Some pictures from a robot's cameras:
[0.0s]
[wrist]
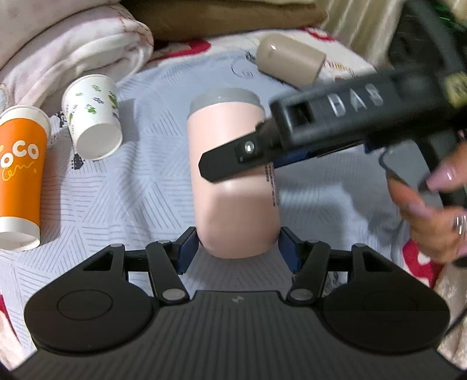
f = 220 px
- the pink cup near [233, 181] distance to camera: 11.7 cm
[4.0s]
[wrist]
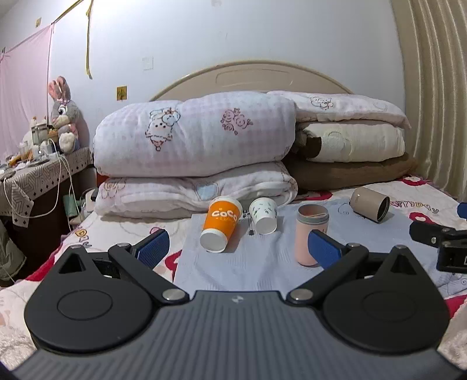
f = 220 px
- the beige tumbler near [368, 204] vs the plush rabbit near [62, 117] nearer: the beige tumbler
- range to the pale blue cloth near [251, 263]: 41.5 cm
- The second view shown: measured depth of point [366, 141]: 72.8 cm
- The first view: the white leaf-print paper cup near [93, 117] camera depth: 16.8 cm
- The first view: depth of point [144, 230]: 17.8 cm
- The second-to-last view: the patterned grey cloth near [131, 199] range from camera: 19.1 cm
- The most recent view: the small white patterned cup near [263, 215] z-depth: 50.4 cm
